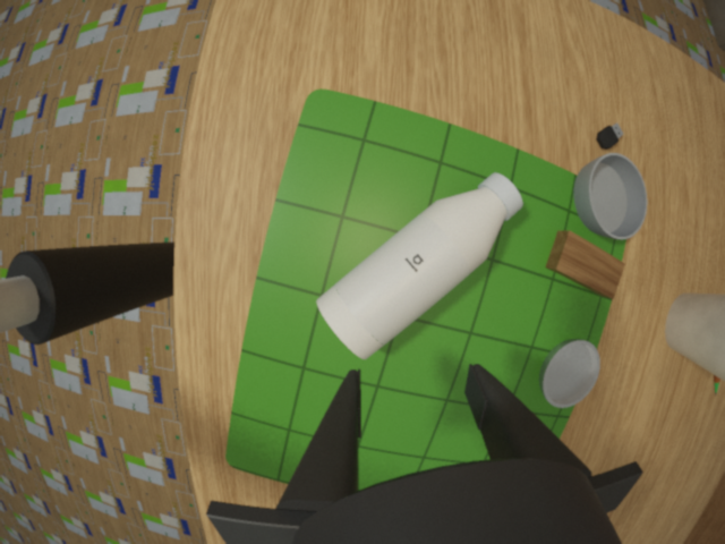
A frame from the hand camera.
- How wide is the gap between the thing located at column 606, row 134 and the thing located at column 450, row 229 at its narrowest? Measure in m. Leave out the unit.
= 0.118
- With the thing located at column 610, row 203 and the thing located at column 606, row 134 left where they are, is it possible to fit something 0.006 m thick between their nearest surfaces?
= Yes.
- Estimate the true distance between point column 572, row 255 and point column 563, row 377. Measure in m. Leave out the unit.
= 0.107
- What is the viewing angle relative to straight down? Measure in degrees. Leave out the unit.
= 6
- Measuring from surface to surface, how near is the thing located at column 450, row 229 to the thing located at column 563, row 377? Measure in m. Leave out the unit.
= 0.108
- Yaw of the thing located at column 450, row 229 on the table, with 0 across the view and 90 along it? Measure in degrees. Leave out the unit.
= 40
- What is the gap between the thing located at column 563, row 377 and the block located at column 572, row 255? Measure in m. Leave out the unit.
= 0.041
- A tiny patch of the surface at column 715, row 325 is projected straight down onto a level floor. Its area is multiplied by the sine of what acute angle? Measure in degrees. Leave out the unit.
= 7
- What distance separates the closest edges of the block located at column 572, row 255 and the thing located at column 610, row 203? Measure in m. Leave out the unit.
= 0.011
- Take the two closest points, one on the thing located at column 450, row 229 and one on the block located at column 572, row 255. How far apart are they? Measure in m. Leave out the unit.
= 0.051
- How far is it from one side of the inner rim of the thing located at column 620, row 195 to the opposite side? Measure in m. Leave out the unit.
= 0.065
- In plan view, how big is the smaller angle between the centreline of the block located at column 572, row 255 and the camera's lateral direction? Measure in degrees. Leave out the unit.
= 21
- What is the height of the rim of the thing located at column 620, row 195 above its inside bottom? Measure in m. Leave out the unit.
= 0.022
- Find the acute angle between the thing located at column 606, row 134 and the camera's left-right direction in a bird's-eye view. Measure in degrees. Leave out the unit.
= 34
